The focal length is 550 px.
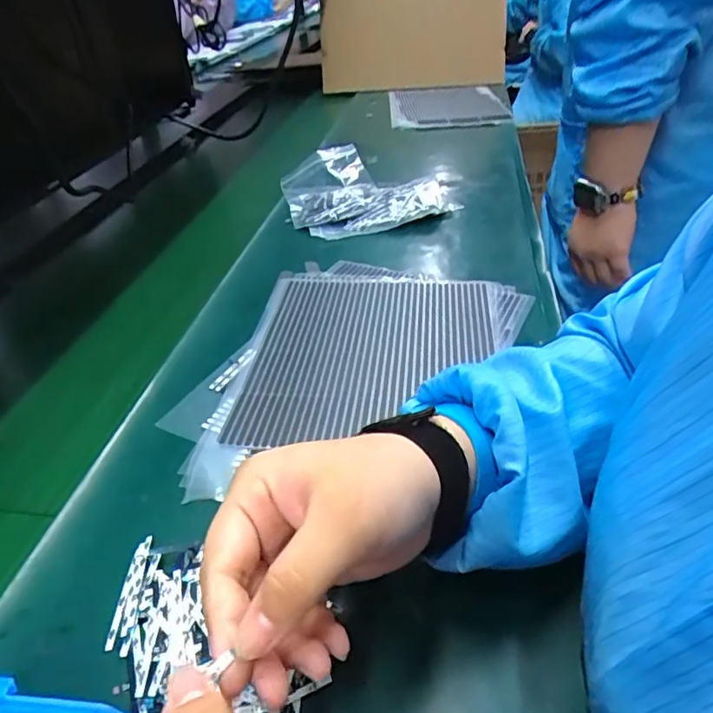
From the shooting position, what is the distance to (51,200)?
0.78 metres

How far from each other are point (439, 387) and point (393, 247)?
43.7cm

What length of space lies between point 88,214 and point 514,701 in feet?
2.86

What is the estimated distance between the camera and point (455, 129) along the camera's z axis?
1.13 m

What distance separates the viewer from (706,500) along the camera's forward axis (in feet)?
0.69

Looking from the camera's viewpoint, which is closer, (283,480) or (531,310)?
(283,480)

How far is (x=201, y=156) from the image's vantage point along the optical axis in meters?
1.27

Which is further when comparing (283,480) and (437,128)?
(437,128)

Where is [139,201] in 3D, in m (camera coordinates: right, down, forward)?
(-0.384, -0.273, 0.966)

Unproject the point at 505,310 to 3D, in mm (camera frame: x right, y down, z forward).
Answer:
(151, -46, 557)

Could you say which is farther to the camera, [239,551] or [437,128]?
[437,128]

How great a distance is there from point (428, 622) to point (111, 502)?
221 mm

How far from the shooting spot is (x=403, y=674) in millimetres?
278

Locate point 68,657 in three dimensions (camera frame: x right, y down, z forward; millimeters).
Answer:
(-158, 164, 299)

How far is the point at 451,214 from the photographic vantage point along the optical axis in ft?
2.49

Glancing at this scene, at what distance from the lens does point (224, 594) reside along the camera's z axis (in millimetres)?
210

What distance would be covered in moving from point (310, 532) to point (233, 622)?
0.04m

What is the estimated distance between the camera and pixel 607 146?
61.7 cm

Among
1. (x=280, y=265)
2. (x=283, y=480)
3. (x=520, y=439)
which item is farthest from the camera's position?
(x=280, y=265)

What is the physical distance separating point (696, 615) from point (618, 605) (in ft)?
0.13

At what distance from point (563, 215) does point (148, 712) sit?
83.5cm

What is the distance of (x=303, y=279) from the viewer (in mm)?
626

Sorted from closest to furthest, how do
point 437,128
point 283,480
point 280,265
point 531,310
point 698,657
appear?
1. point 698,657
2. point 283,480
3. point 531,310
4. point 280,265
5. point 437,128
